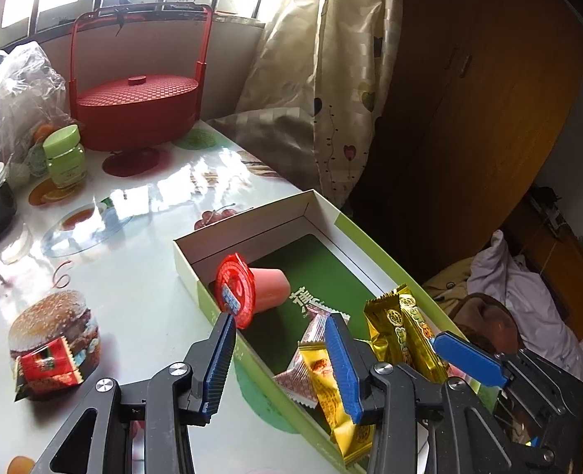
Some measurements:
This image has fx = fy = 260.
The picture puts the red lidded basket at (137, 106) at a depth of 26 cm.
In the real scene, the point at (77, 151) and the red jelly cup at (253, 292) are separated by 27 cm, point to point.
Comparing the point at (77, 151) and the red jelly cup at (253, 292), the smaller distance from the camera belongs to the red jelly cup at (253, 292).
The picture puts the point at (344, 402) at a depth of 7 cm.
